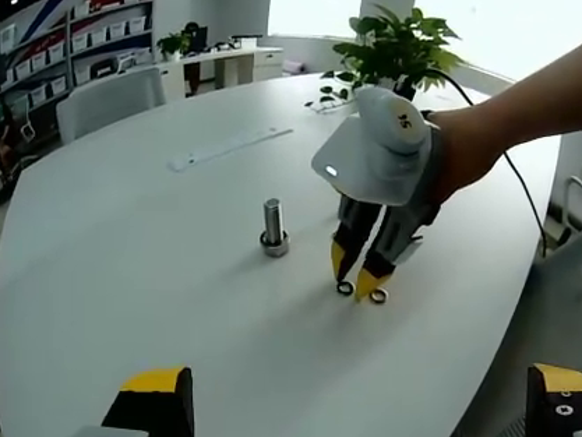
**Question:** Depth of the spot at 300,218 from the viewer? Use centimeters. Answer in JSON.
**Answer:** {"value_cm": 40.1}

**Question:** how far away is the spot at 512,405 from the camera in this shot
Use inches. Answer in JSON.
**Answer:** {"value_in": 6.5}

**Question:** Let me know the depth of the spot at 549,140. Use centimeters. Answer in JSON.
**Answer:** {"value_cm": 86.4}

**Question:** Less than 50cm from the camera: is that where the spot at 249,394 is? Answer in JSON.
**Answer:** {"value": true}

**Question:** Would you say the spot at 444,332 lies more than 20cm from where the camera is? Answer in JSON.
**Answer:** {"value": true}

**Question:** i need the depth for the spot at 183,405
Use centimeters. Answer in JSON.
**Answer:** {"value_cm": 8.0}

